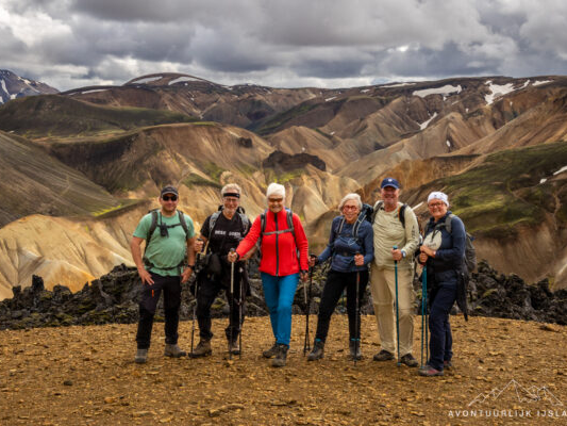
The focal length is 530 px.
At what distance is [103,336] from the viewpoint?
11.0 metres

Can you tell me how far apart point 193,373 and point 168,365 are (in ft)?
1.97

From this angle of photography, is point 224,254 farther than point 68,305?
No

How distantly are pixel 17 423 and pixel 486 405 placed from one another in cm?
582

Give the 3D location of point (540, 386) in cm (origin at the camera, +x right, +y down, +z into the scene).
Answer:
(373, 251, 764)

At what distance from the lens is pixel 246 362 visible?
853 centimetres

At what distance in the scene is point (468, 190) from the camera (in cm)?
7050

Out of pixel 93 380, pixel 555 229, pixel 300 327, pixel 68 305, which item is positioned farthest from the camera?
pixel 555 229

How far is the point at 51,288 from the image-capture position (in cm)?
5309

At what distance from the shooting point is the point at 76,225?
76590mm

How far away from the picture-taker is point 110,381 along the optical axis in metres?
7.72

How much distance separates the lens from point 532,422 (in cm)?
634

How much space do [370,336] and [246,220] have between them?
4.15 m

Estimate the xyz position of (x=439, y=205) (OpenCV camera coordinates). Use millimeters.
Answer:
(2295, -117, 7742)

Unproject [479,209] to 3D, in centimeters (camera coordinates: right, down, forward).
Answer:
(2302, -43, 6201)

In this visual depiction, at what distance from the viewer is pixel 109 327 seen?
1191 centimetres

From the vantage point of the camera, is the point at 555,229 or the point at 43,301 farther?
the point at 555,229

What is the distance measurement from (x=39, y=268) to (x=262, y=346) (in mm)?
54270

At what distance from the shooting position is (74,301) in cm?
1579

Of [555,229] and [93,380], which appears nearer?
[93,380]

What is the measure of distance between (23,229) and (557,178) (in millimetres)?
66215

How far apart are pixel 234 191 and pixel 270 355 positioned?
9.25ft

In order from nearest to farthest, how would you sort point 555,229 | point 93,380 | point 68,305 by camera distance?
point 93,380 → point 68,305 → point 555,229
